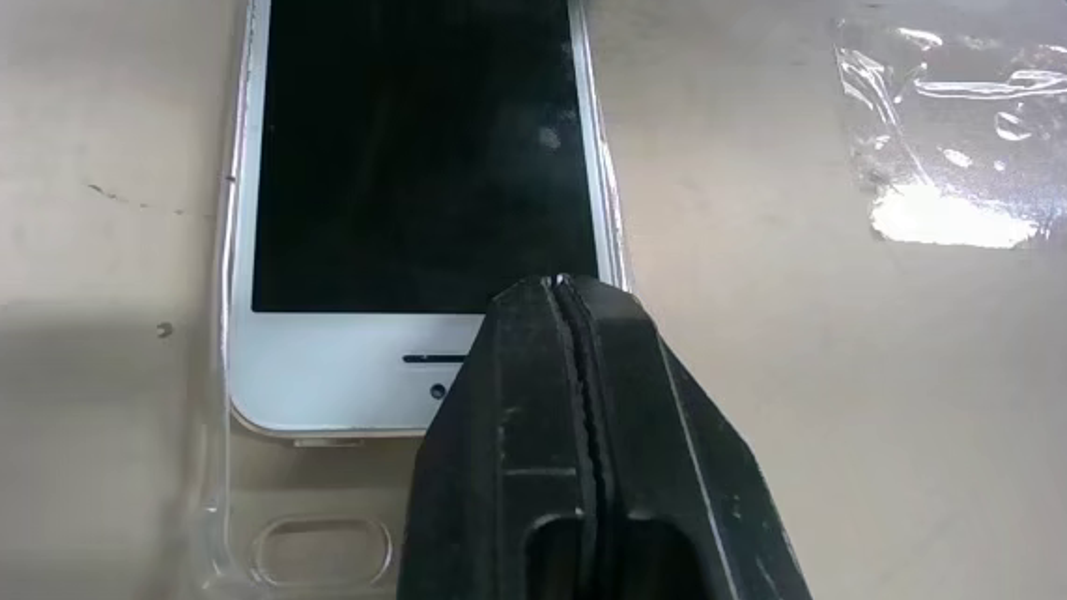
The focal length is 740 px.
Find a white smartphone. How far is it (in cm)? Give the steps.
Position in the image: (438, 214)
Endpoints: (236, 132), (600, 132)
Size in pixels = 600 - 236 = 364 px
Actual size ≈ 6.0 cm
Distance = focal length * actual size / size in pixels = 740 * 6.0 / 364 = 12.2 cm
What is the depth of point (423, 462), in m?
0.068
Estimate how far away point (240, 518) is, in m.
0.092
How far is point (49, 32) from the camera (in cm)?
12.1
